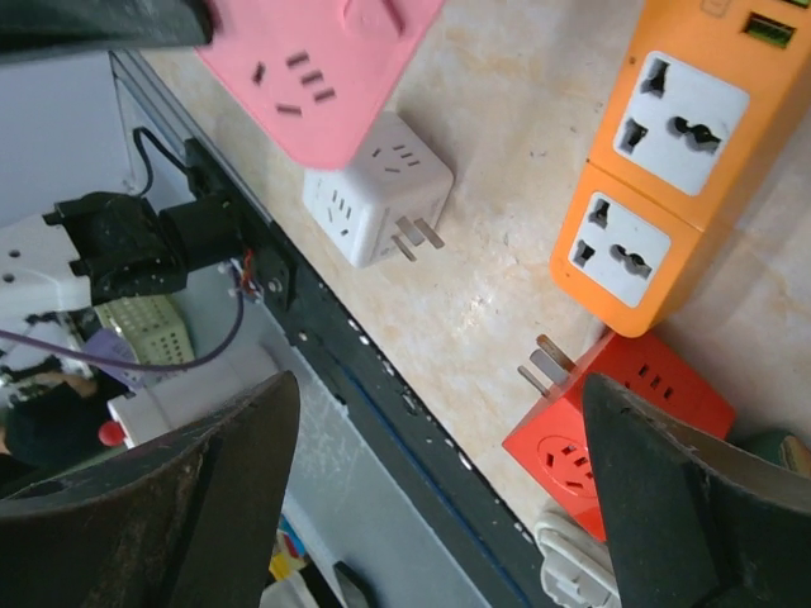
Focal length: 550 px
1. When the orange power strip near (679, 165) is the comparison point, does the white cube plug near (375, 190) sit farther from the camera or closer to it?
Farther.
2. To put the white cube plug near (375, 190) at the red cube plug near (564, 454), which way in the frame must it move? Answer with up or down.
Down.
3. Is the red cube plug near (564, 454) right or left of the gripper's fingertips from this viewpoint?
Right.
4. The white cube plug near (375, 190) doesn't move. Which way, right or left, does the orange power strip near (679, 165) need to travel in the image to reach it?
Left.
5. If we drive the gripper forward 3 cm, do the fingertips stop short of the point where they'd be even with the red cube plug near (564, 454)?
No.
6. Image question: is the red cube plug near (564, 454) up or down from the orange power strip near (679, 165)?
Down.
